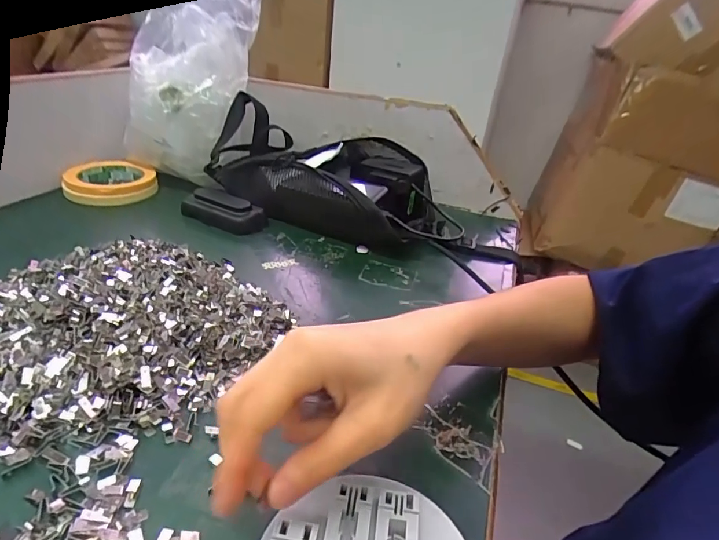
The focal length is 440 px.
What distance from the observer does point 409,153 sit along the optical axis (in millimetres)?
543

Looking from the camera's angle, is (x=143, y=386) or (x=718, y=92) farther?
(x=718, y=92)

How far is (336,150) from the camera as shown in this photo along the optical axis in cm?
53.9

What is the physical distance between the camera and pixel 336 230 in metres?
0.509

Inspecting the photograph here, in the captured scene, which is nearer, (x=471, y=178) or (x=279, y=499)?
(x=279, y=499)

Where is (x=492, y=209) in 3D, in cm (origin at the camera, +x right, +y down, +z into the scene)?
(18.7, -8.5, 61.7)

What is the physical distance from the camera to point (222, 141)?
59.9 centimetres

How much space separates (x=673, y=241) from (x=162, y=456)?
1477 mm

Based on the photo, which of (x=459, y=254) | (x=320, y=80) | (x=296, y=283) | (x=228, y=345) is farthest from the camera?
(x=320, y=80)

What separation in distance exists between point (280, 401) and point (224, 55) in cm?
51.4

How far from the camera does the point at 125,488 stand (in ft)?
0.776

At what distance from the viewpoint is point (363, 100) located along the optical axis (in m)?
0.612

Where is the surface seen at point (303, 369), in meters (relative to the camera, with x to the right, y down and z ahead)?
(-0.025, 0.045, 0.196)

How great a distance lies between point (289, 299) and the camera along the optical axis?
404 mm

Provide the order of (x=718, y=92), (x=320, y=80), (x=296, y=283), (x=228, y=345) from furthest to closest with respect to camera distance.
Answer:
1. (x=320, y=80)
2. (x=718, y=92)
3. (x=296, y=283)
4. (x=228, y=345)

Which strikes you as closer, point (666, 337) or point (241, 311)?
point (666, 337)

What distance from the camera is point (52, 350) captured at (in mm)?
300

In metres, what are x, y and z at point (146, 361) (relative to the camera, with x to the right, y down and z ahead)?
(-0.147, 0.063, 0.302)

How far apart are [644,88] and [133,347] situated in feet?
4.559

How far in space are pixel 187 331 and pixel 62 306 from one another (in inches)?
3.80

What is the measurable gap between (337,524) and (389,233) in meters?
0.318

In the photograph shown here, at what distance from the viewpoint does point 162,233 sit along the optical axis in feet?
1.766

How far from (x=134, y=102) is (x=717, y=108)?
4.500 ft
